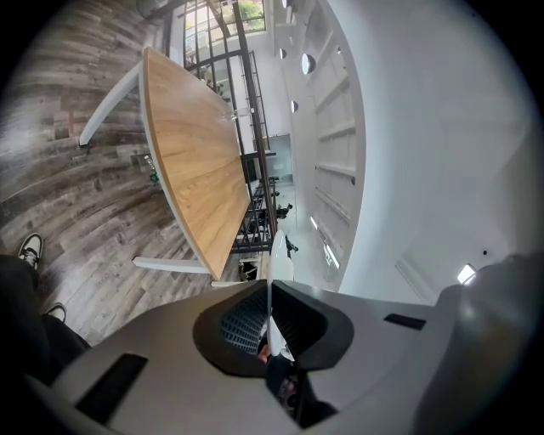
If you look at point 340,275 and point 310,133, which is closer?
point 340,275

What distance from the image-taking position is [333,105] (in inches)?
123.03

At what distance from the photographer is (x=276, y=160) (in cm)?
578.2

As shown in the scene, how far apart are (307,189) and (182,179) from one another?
585.8 centimetres

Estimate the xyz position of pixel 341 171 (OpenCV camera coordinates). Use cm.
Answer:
(225.2, -148.0, 364.2)

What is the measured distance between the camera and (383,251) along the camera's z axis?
1.630 m

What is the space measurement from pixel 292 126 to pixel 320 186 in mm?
2824

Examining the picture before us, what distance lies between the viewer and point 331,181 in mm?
4519

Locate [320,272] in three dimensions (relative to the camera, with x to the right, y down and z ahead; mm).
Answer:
(1870, 2058, 4436)

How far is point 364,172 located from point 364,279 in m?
1.924

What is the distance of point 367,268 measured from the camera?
1.791m

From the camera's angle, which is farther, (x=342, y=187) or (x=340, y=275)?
(x=342, y=187)

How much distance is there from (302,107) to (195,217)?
19.230 feet

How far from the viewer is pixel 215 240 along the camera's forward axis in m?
0.563

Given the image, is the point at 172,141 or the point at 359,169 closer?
the point at 172,141

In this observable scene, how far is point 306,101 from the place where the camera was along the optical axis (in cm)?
388.8

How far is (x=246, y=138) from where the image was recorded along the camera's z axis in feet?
13.786
